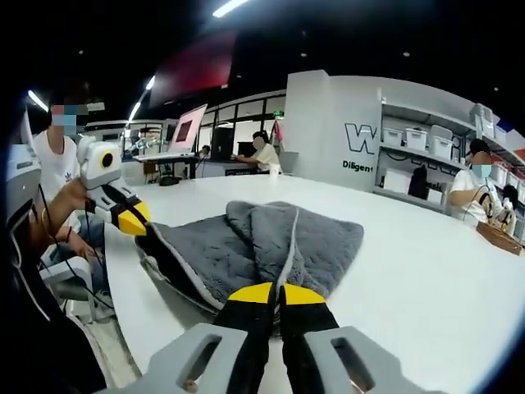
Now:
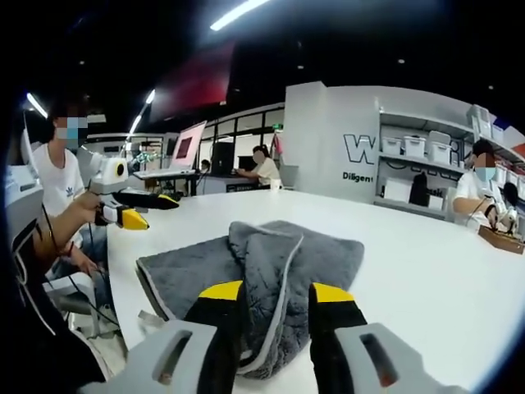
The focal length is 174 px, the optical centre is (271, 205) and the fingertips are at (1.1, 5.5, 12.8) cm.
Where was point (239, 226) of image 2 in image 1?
[237, 204]
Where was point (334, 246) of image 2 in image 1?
[333, 227]
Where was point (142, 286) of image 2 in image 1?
[141, 264]
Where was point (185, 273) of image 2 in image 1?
[186, 248]
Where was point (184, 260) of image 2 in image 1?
[185, 235]
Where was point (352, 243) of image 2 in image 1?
[351, 225]
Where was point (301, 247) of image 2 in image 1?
[301, 225]
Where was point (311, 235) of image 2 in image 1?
[310, 215]
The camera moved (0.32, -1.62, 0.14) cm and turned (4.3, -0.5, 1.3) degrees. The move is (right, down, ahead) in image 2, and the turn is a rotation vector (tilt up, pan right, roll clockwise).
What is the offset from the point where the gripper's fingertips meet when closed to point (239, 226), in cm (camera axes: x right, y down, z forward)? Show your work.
Match in image 1: (237, 204)
Lens distortion: small
With the camera's turn undone = (237, 204) rotated by (-4.3, 0.5, -1.3) degrees = (239, 218)
Shift in y = 218 - 226 = -8 px, too small to triangulate
Depth: about 33.2 cm
Right of the camera: about -6.3 cm
Down from the camera: about 4.2 cm
Offset = (right, down, depth) - fingertips = (-6.3, 4.2, 33.2) - (1.1, 5.5, 12.8) = (-7.4, -1.3, 20.4) cm
Between the fingers? no
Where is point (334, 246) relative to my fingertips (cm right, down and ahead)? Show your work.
Match in image 1: (333, 227)
Lens distortion: small
With the camera's turn undone = (333, 227) rotated by (-4.3, 0.5, -1.3) degrees = (336, 239)
Shift in y = 239 - 246 = -7 px, too small to triangulate
Depth: about 32.5 cm
Right of the camera: about 12.5 cm
Down from the camera: about 8.3 cm
Offset = (right, down, depth) - fingertips = (12.5, 8.3, 32.5) - (1.1, 5.5, 12.8) = (11.4, 2.8, 19.7) cm
Between the fingers? no
